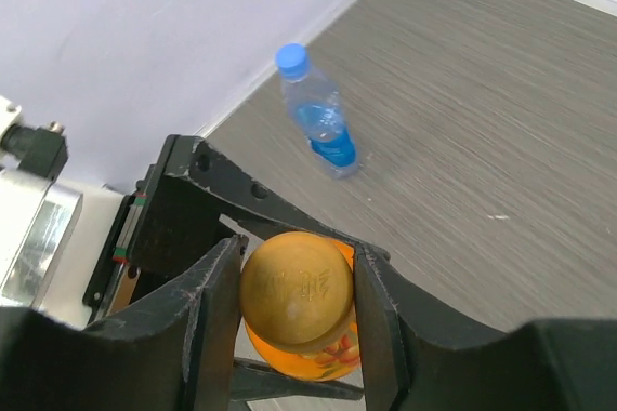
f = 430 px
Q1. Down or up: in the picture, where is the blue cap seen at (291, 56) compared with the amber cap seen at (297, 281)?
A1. Up.

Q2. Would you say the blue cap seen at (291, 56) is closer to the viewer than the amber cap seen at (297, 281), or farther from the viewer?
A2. Farther.

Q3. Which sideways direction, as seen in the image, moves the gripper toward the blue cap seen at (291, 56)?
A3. Left.

